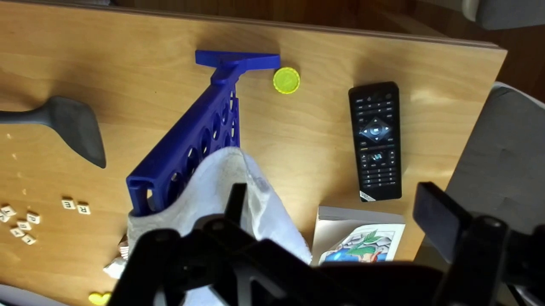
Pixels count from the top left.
In this image, point <313, 31> is behind point <438, 287> by roughly 274 mm.
The photo places point <336, 14> at a depth of 1052 mm.
The distance of point <313, 31> from point <217, 43> is about 112 mm.
The depth at point <334, 172> is 444 mm.
Point <217, 43> has a depth from the camera of 366 mm.
